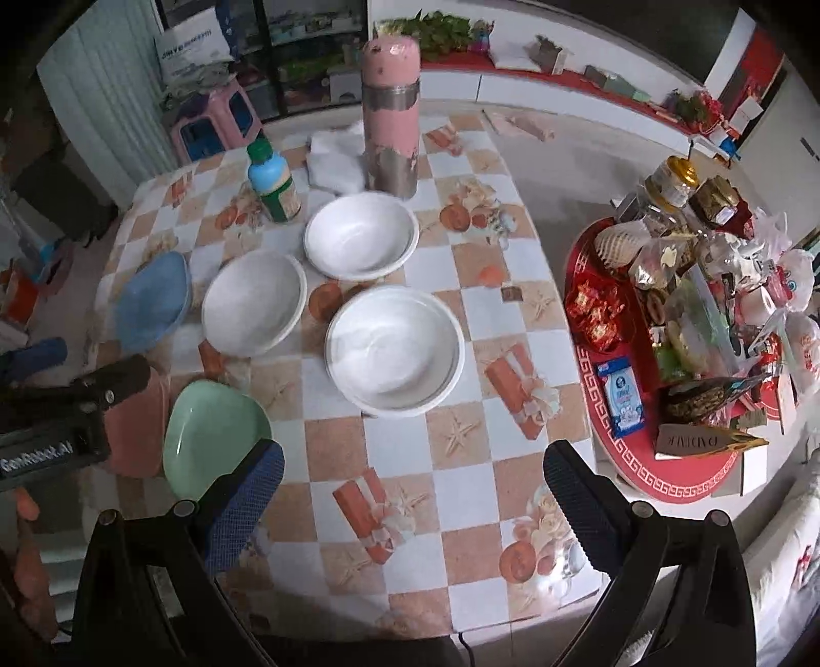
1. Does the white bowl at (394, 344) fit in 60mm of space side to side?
no
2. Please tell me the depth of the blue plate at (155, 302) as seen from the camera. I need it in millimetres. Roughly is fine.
about 346mm
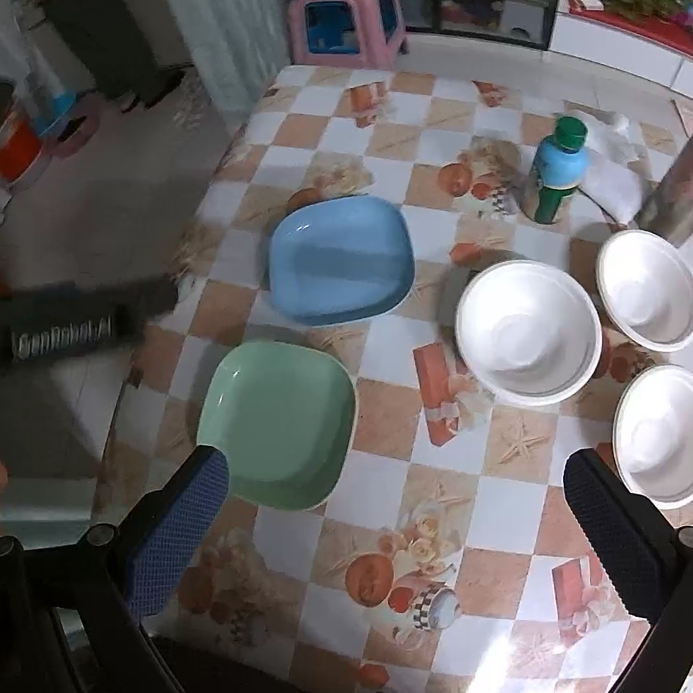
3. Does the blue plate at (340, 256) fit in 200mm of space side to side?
yes
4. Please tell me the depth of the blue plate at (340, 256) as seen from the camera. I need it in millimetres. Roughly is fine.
about 409mm
